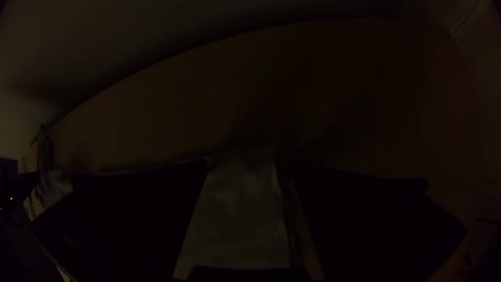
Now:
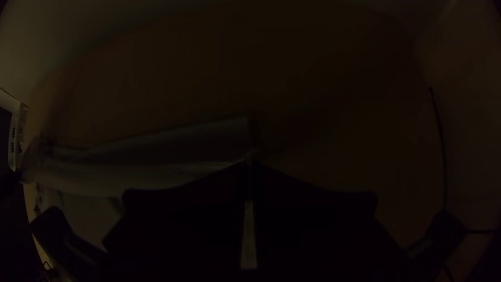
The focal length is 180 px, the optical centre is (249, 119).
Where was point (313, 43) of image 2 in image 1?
[390, 123]
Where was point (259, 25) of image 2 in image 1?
[292, 91]
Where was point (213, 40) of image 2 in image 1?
[206, 140]
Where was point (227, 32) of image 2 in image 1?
[231, 118]
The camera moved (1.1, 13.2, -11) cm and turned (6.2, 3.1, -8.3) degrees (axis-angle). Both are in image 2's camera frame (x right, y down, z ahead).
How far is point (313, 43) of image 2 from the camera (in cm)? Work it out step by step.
Match in image 1: (390, 123)
Lens distortion: too large to triangulate
Depth by eye ≈ 21.7 cm
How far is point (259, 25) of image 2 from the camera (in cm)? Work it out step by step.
Match in image 1: (292, 91)
Lens distortion: too large to triangulate
Depth by eye ≈ 23.2 cm
